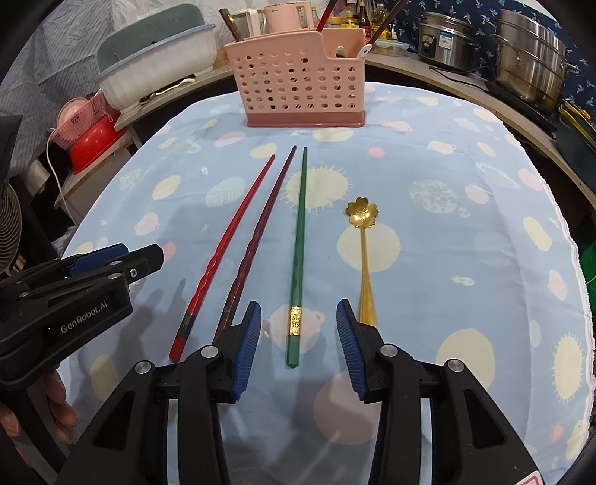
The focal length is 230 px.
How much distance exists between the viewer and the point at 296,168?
0.804 feet

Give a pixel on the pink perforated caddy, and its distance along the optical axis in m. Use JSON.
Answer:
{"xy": [301, 89], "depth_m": 0.255}

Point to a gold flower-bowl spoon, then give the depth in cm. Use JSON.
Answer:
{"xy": [363, 238], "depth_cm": 18.3}

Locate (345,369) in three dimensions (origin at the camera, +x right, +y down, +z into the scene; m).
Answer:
(0.028, 0.074, 0.129)

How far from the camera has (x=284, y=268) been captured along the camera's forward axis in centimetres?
17.6

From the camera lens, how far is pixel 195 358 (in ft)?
0.235

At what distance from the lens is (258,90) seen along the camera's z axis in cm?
27.4

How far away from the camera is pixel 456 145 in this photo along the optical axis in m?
0.239

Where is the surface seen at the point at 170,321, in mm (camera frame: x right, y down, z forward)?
(-104, 57, 159)

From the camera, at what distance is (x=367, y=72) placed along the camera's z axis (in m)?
0.643

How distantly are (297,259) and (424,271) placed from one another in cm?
9.9

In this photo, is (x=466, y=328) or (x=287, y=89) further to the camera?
(x=287, y=89)

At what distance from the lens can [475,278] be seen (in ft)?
0.469

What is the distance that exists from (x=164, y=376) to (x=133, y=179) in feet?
1.209

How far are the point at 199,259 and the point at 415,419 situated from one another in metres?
0.193

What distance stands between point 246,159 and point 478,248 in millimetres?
271

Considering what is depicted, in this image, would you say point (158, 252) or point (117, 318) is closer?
point (117, 318)

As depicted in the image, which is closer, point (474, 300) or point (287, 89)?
point (474, 300)

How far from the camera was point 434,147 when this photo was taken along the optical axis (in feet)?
0.789
